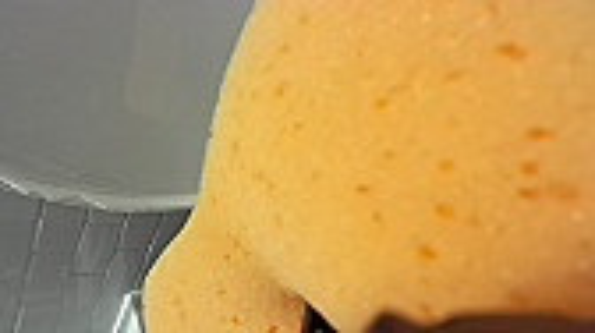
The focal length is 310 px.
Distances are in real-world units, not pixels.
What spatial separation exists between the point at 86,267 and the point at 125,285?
12.2 cm

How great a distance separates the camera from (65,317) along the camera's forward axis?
0.73 metres

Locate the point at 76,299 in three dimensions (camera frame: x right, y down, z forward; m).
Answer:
(-0.499, 0.305, 0.720)

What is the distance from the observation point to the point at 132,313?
2.548 feet

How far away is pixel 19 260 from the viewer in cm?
59.9

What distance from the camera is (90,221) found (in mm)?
631

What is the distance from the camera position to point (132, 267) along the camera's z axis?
756 millimetres

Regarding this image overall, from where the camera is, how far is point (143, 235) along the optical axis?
72.1 cm

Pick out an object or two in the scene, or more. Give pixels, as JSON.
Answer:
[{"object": "toilet", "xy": [108, 90]}, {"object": "sponge", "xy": [398, 161]}]

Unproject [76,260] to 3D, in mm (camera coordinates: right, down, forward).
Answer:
(-460, 197, 664)

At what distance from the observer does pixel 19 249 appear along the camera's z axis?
1.930 feet

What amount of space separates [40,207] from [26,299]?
24.7 cm

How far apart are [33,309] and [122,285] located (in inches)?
6.88

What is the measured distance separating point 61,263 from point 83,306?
16.0 cm

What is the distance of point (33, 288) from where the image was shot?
2.124 feet
